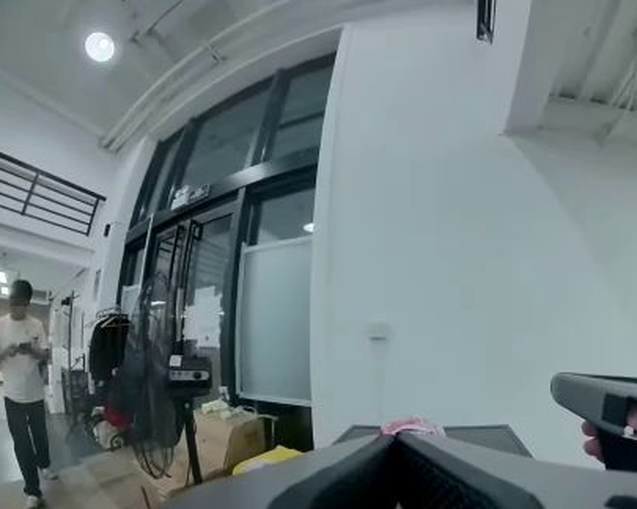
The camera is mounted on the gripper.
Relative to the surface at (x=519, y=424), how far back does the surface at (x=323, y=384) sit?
50.0 centimeters
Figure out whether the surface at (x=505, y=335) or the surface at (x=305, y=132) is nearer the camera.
the surface at (x=505, y=335)
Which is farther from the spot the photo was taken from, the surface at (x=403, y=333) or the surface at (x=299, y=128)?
the surface at (x=299, y=128)
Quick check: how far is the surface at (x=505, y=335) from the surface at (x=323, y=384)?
93.2 centimeters
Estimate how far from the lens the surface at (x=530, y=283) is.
79.4 centimeters
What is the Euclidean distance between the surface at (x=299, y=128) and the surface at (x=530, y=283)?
249.9 centimeters
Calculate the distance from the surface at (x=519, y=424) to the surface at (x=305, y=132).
284.0 centimeters
